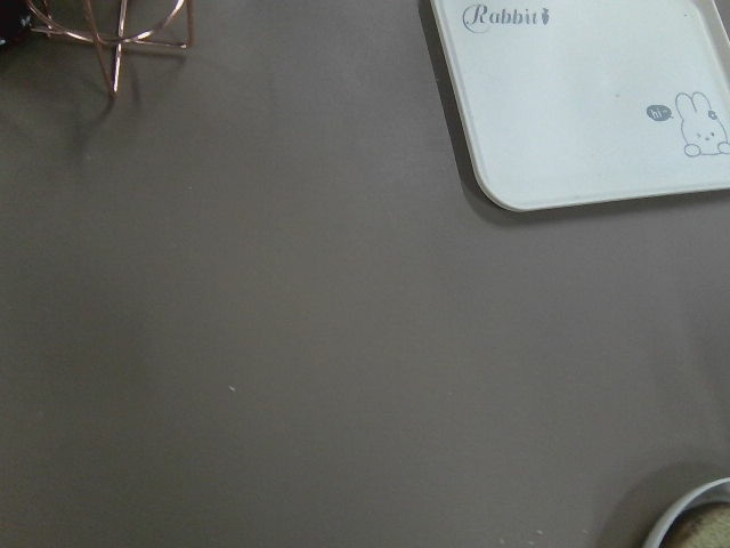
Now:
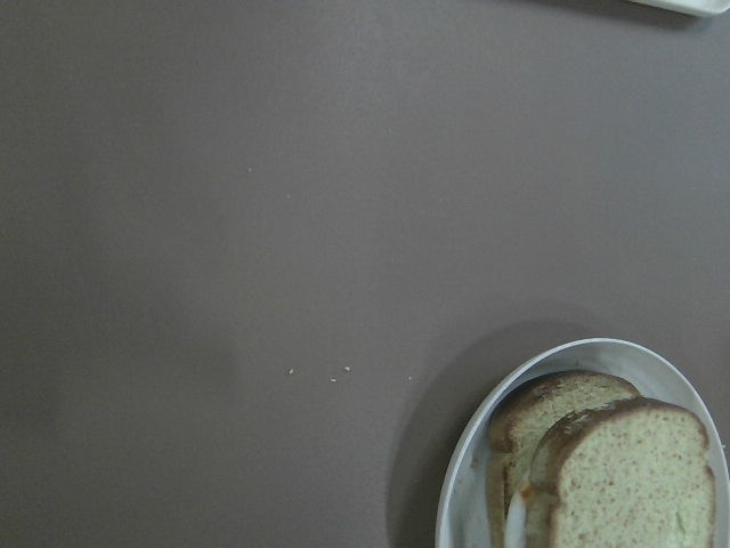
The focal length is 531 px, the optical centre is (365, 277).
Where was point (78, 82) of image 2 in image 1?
[338, 360]
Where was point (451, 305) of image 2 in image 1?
[607, 467]
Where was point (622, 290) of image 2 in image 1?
out of view
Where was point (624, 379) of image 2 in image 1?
out of view
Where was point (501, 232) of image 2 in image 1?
[631, 400]
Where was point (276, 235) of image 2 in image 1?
[477, 440]
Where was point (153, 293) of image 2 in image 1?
[407, 502]
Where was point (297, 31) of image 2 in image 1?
[464, 285]
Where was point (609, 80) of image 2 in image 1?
[686, 258]
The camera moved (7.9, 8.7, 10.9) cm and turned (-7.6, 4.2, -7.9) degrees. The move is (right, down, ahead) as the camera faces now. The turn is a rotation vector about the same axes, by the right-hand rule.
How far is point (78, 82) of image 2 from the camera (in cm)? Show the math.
Match in image 1: (338, 360)
Lens distortion: small
With the camera's turn undone = (338, 360) rotated by (7.6, -4.2, 7.9) degrees = (293, 282)
Disparity in x = 293 − 78 = 215 px
Pixels from centre = 293 − 365 = -72 px
Depth = (focal length × move right − pixels from centre × move ahead) / disparity = (531 × 7.9 − (-72) × 10.9) / 215 = (4194.9 − (-784.8)) / 215 = 4979.7 / 215 = 23.2 cm
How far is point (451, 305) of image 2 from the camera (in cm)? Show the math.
Match in image 1: (607, 467)
Lens distortion: small
With the camera's turn undone = (607, 467) rotated by (7.6, -4.2, 7.9) degrees = (531, 413)
Disparity in y = 413 − 305 = 108 px
Pixels from centre = 413 − 277 = 136 px
Depth = (focal length × move down − pixels from centre × move ahead) / disparity = (531 × 8.7 − 136 × 10.9) / 108 = (4619.7 − 1482.4) / 108 = 3137.3 / 108 = 29.0 cm
